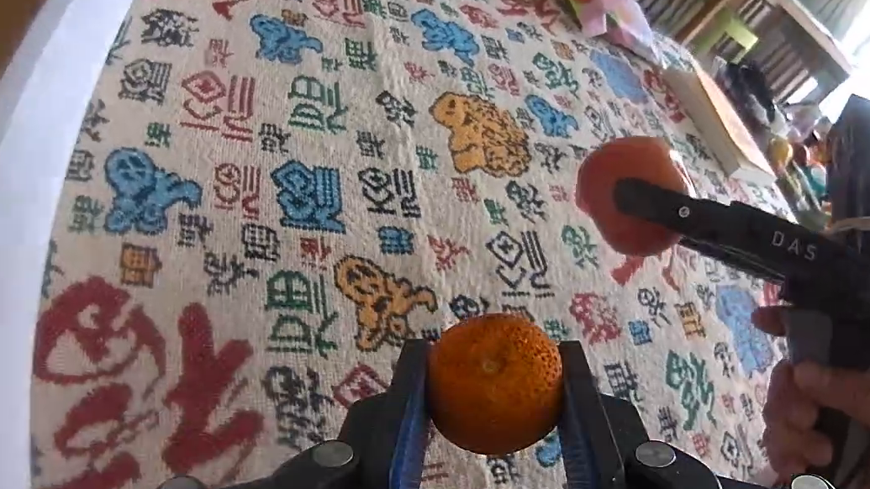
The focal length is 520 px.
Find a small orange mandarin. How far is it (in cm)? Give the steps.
Location: (493, 365)
Edges: (428, 384), (561, 384)
Span in pixels = 561 - 428 = 133 px
Actual span ~ 2.9 cm
Depth = focal length * actual span / span in pixels = 520 * 2.9 / 133 = 11.3 cm
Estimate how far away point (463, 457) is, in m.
0.25
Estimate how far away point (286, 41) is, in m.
0.36
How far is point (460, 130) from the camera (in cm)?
40.8
